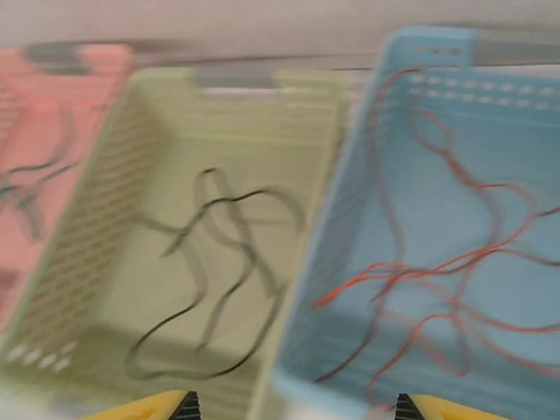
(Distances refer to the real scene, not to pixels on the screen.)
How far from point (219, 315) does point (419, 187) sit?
0.664 feet

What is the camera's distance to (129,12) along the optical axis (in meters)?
0.517

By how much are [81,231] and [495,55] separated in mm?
366

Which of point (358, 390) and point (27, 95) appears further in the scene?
point (27, 95)

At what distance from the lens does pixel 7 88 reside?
1.796 feet

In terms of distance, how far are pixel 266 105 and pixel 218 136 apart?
0.078 metres

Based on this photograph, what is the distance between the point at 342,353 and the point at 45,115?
0.457m

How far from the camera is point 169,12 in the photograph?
1.656 ft

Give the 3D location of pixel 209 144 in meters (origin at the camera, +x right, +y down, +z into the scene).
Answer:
(-0.072, -0.066, 0.474)

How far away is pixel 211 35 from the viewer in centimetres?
52.3

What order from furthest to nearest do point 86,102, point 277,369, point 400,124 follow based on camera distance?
point 86,102 → point 400,124 → point 277,369

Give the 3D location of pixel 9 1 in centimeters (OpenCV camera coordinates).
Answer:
(-30.6, -23.6, 54.1)

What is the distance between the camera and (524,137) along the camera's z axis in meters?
0.383

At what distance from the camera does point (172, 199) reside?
45.4 cm

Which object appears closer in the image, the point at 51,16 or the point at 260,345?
the point at 260,345

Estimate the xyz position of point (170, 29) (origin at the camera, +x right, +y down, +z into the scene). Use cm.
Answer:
(-12.2, -20.2, 52.7)

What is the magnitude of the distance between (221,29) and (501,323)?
40.6 centimetres

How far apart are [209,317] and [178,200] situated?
0.128 meters

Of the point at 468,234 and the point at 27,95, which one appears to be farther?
the point at 27,95

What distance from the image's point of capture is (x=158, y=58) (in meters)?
0.575

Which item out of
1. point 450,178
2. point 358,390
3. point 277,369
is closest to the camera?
point 277,369

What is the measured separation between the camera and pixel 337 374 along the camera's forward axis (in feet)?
1.099

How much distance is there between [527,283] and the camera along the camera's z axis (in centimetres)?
32.8
